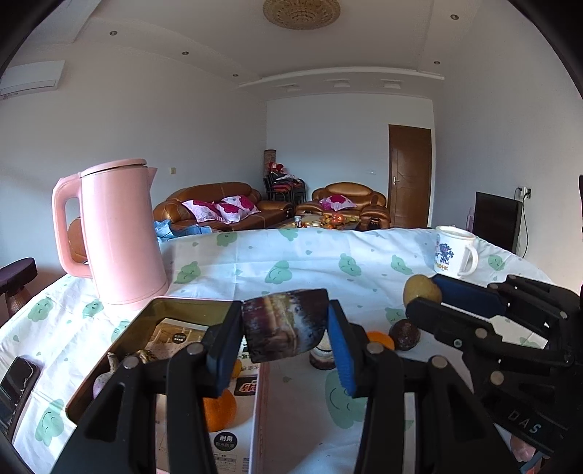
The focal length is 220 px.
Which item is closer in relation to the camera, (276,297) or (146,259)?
(276,297)

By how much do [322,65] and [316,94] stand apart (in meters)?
1.09

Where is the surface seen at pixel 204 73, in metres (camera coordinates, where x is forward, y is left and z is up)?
(2.569, 1.294, 2.809)

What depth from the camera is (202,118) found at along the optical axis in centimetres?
283.7

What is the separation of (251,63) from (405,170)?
3.39 m

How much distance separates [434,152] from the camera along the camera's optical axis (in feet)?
10.91

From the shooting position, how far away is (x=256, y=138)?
4214 millimetres

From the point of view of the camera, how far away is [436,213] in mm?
3507

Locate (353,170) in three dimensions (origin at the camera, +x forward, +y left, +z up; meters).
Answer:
(4.046, -1.339, 1.548)

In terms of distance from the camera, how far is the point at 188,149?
2.74m

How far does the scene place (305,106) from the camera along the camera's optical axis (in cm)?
400.4

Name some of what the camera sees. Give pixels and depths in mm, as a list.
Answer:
- dark purple fruit (284, 328): 101 mm
- tin box (146, 321): 219 mm

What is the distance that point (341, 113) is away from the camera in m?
3.79

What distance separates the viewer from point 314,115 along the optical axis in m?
4.00

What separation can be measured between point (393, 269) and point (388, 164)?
13.545ft

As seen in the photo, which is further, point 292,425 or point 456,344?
point 292,425

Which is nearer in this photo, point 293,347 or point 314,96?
point 293,347

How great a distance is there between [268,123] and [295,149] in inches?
36.48
